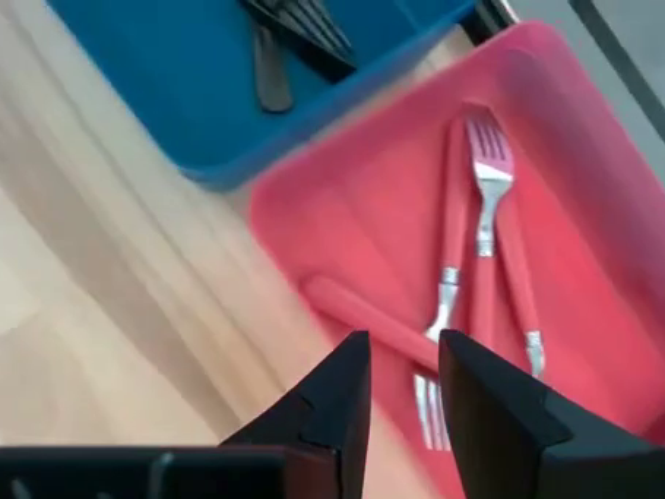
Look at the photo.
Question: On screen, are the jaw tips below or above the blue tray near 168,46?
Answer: below

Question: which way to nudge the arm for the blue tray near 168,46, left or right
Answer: left

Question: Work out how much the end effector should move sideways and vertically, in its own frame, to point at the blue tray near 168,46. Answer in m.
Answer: 0.123 left / 0.078 up

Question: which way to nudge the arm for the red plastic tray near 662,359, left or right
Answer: right

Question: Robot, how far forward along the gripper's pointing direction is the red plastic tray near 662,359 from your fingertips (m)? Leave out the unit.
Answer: 0.171

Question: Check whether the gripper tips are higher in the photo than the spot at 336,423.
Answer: yes

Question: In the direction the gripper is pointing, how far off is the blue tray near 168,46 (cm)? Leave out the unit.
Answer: 19.6

